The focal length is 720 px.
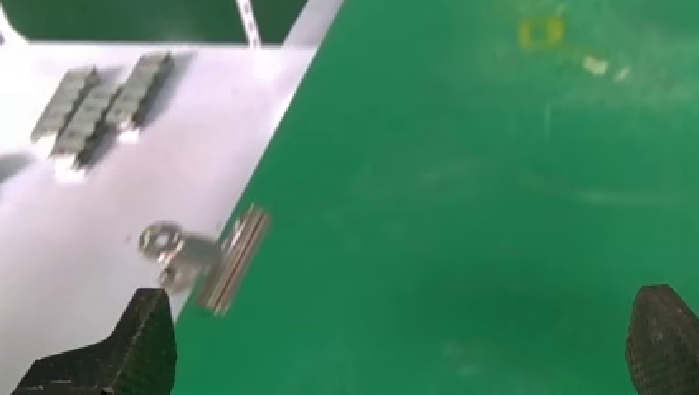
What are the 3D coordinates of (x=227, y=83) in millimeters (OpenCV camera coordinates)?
(-126, -116, 755)

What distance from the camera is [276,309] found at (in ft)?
1.219

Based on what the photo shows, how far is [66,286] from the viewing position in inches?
22.32

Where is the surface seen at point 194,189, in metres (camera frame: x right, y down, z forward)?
(-0.137, -0.006, 0.639)

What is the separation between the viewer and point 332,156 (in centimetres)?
45.7

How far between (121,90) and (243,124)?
146 mm

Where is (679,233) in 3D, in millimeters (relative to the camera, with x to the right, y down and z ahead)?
(175, 20, 381)

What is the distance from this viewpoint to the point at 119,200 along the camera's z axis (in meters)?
0.639

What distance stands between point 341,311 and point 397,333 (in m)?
0.032

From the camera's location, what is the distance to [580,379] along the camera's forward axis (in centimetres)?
32.3

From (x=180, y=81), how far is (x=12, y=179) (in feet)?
0.645

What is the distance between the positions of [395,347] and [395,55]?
25.5cm

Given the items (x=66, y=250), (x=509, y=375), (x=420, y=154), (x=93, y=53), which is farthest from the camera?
(x=93, y=53)

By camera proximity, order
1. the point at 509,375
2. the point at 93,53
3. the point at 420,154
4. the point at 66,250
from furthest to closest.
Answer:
the point at 93,53 > the point at 66,250 > the point at 420,154 > the point at 509,375

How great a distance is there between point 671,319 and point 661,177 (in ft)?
0.994

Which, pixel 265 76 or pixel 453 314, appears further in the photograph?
pixel 265 76

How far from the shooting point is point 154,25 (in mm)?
2459

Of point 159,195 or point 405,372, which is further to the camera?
point 159,195

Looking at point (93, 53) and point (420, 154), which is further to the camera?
point (93, 53)

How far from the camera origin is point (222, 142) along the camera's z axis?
0.686 metres

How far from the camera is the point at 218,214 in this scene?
0.612 m

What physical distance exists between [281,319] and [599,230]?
0.177 meters

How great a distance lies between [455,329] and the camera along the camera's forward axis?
35.1 centimetres
